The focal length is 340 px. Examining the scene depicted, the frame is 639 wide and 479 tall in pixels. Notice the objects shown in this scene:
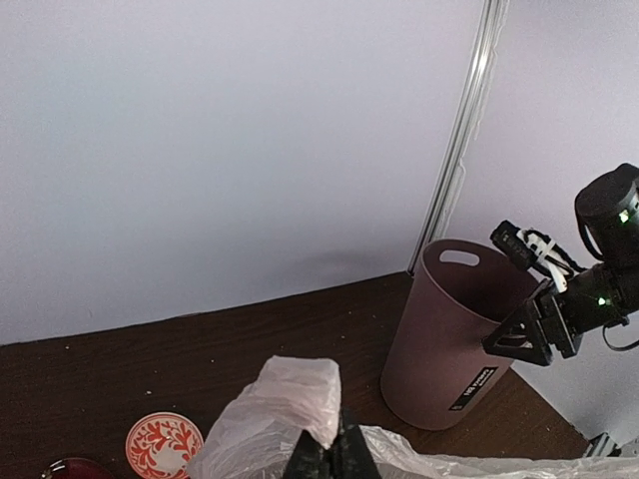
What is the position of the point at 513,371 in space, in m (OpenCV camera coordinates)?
(0.445, 0.292, 0.686)

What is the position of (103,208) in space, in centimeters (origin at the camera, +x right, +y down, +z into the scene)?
(-38.5, -7.2, 48.6)

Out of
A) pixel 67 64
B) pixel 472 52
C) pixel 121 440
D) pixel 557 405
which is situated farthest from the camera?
pixel 472 52

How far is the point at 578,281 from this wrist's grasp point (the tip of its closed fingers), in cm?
28.0

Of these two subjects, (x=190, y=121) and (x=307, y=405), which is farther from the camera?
(x=190, y=121)

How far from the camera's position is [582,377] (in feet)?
1.832

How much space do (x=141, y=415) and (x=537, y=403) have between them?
0.800m

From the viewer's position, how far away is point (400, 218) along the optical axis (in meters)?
0.879

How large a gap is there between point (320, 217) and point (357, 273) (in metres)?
0.231

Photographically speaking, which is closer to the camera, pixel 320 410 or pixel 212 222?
pixel 320 410

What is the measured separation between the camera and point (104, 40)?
1.168ft

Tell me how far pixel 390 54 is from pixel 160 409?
801 mm

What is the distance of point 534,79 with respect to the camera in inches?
23.87

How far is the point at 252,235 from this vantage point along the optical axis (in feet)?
2.211

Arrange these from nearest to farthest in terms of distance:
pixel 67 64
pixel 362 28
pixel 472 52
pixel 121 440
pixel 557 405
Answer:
pixel 67 64
pixel 121 440
pixel 362 28
pixel 557 405
pixel 472 52

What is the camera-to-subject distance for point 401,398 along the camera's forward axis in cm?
52.7

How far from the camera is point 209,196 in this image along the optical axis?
0.584 metres

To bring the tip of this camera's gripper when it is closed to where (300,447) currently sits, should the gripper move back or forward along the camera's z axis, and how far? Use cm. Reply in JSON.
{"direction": "back", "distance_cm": 2.4}

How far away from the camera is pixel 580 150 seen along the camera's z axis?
1.802ft

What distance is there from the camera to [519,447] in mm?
503

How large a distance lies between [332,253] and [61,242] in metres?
0.598

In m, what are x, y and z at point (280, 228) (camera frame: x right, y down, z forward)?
(-0.101, -0.046, 0.702)

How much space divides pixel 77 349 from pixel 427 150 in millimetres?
920

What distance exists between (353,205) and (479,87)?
1.491 feet

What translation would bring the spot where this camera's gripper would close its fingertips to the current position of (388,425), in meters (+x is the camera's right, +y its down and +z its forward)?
(0.107, 0.259, 0.442)

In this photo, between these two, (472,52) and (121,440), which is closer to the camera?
(121,440)

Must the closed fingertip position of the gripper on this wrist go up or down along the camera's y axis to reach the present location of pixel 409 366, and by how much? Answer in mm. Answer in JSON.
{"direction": "down", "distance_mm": 131}
